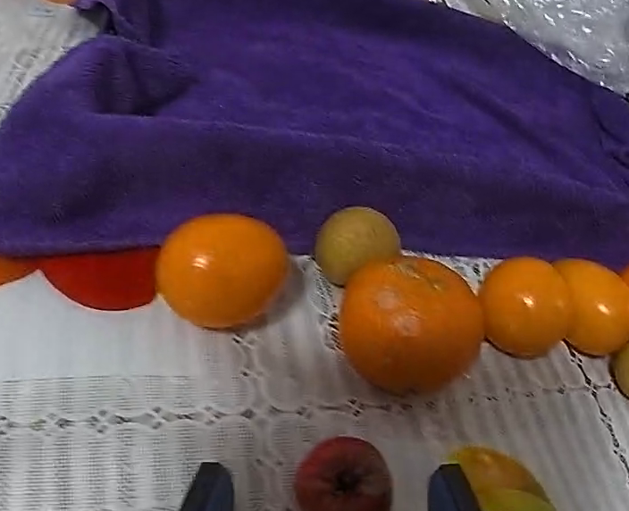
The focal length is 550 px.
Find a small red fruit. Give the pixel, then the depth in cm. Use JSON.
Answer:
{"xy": [344, 484], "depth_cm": 11.2}

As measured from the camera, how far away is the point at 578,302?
7.10 inches

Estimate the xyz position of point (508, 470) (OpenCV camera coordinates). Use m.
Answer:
(0.057, 0.062, 0.145)

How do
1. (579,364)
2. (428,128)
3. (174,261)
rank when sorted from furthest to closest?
(428,128), (579,364), (174,261)

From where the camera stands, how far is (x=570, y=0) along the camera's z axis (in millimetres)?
381

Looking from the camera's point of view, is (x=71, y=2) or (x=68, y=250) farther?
(x=71, y=2)

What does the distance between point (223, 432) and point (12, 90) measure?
7.54 inches

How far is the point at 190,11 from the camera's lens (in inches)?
11.64

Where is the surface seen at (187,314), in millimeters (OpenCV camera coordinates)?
(-34, 16, 146)

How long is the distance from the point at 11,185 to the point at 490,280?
15.7cm

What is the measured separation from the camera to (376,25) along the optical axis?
0.34 metres

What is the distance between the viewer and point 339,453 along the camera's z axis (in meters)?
0.12

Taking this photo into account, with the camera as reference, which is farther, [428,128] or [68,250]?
[428,128]

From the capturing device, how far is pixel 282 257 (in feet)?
0.50

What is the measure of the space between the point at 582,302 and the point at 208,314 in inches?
5.06

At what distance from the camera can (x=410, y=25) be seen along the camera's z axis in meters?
0.35

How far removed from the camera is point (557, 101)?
36.0 cm
